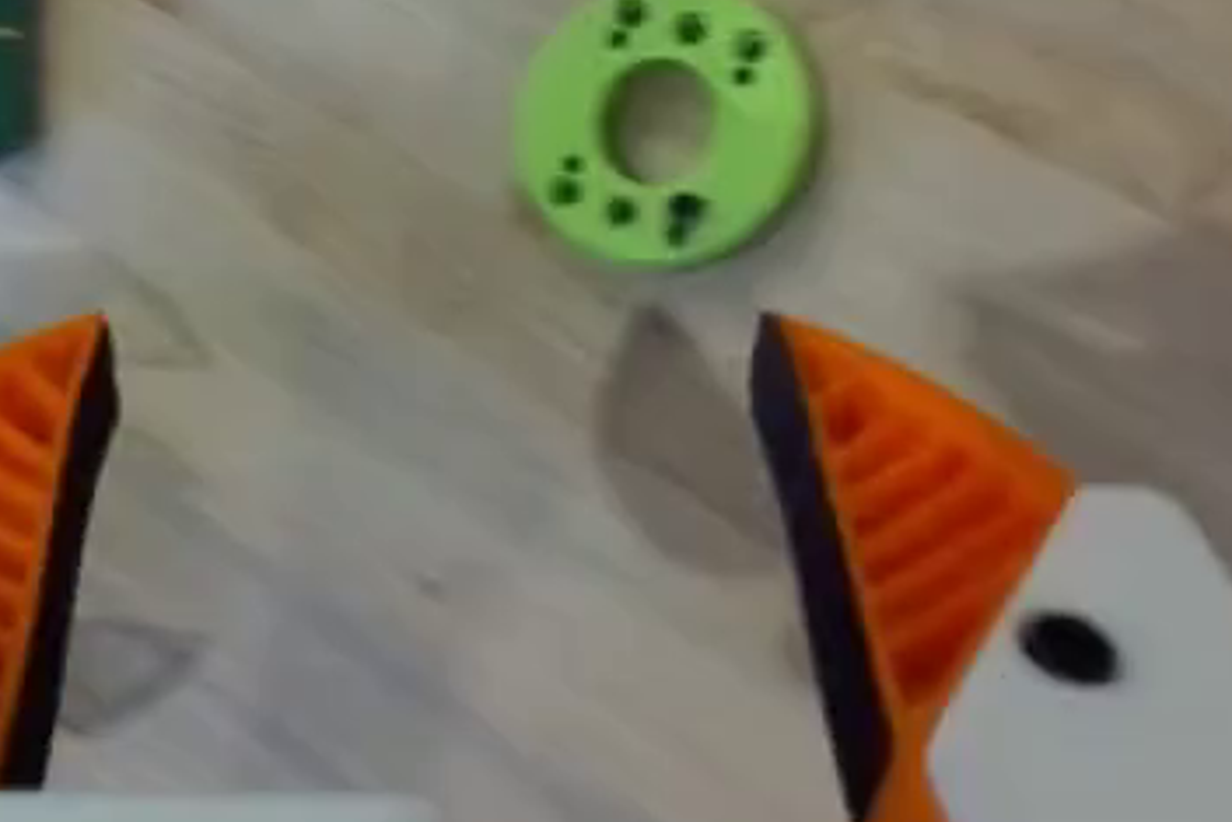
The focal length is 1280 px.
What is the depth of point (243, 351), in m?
0.460
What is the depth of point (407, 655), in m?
0.436
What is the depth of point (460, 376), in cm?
42.9
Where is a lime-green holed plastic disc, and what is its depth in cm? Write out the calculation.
Location: (684, 19)
Edge pixels: (516, 120), (817, 120)
Span in the image = 817 - 516 = 301 px
Physical span: about 9.0 cm
Depth = focal length * physical span / span in the image = 1280 * 9.0 / 301 = 38.3 cm
